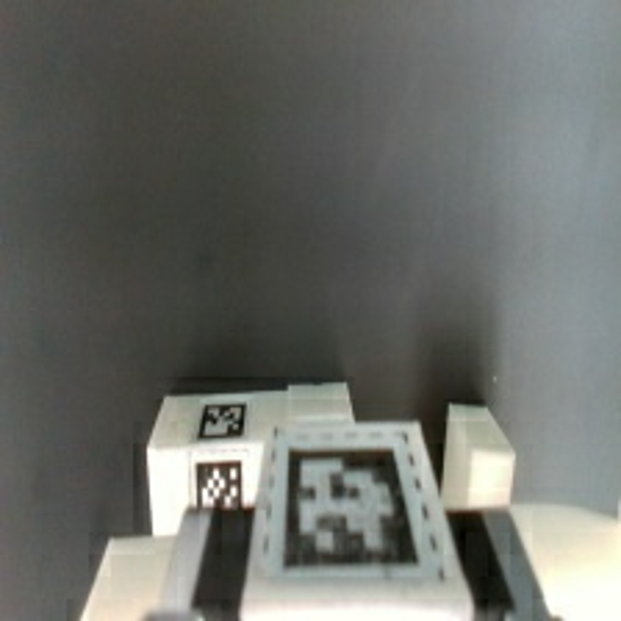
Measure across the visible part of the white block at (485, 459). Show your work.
Physical size ~ 3.4 cm
Edges: (444, 456), (513, 461)
Apparent size = sqrt((513 - 444)**2 + (461 - 456)**2) = 69 px
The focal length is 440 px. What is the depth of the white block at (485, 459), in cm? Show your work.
Depth = focal length * physical size / apparent size = 440 * 3.4 / 69 = 21.7 cm
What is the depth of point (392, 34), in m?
0.20
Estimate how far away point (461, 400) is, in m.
0.23
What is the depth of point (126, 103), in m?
0.20
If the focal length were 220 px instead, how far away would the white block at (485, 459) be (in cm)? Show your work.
Depth = focal length * physical size / apparent size = 220 * 3.4 / 69 = 10.8 cm
